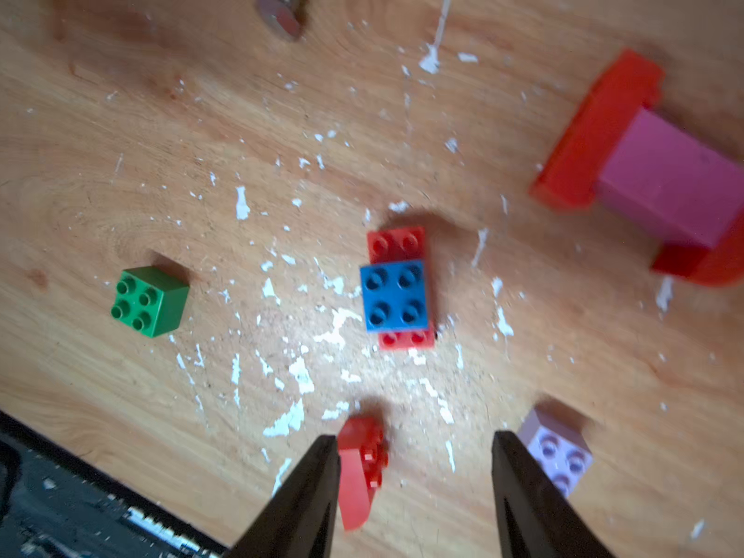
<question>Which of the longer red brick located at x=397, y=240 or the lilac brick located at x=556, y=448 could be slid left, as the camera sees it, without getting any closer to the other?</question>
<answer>The longer red brick</answer>
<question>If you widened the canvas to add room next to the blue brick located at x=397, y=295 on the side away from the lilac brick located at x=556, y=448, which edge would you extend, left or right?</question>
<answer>Left</answer>
